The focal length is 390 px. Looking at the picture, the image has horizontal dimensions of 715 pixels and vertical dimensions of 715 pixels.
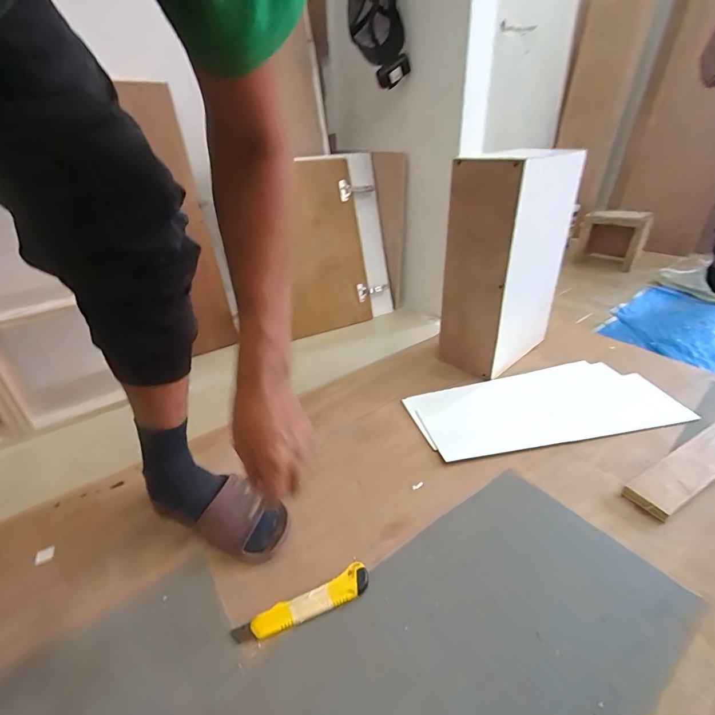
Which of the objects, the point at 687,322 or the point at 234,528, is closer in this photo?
the point at 234,528

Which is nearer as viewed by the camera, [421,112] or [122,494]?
[122,494]

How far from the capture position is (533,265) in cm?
97.6

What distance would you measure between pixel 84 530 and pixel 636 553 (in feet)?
2.569

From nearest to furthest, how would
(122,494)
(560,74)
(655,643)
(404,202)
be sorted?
(655,643)
(122,494)
(404,202)
(560,74)

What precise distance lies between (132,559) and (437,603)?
0.414 meters

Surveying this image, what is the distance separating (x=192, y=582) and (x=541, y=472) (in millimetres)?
540

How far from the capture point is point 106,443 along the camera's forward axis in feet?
3.443

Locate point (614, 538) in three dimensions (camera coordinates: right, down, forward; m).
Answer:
(0.353, 0.249, 0.534)

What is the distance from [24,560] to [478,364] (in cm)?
85.0

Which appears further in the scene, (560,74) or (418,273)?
(560,74)

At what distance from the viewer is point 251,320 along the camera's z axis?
37.0 centimetres

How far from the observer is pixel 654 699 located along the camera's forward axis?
1.247 ft

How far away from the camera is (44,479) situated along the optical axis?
0.946 m

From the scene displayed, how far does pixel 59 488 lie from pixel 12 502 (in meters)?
0.087

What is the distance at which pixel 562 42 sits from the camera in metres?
1.755

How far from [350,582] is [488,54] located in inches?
50.00

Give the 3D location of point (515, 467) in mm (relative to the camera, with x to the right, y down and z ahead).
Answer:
(262, 181, 643)

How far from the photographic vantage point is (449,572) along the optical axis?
514 mm

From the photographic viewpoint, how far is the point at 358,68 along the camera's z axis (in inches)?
51.83

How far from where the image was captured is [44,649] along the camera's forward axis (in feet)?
1.481

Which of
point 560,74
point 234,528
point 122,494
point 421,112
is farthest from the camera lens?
point 560,74

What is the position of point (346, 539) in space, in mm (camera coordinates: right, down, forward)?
(-16, 264, 566)
